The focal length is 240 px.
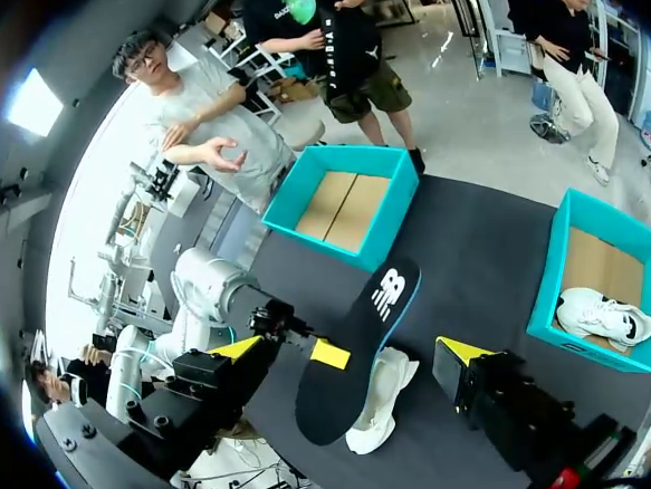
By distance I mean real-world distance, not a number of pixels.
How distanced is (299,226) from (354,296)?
13.03 inches

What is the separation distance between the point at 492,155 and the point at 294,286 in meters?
1.620

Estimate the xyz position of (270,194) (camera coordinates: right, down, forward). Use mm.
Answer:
(-246, -222, 1015)

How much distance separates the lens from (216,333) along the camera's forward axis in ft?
1.155

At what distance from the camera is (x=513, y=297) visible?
38.4 cm

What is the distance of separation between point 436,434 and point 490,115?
2199mm

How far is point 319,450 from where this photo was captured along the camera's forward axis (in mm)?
465

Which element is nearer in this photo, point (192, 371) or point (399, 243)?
point (192, 371)

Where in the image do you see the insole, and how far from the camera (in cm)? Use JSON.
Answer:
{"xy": [361, 337], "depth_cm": 24.2}

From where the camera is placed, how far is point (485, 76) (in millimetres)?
1572

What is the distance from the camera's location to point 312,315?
2.136 ft

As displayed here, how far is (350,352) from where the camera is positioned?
0.242m

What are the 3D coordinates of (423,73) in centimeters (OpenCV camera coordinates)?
(108.1, -206.2, 205.0)

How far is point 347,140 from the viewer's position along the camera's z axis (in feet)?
7.022

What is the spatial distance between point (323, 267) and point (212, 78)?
0.904 m

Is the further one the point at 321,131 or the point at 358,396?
the point at 321,131

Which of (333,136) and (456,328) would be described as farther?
(333,136)

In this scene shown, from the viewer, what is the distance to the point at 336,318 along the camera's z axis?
23.84 inches
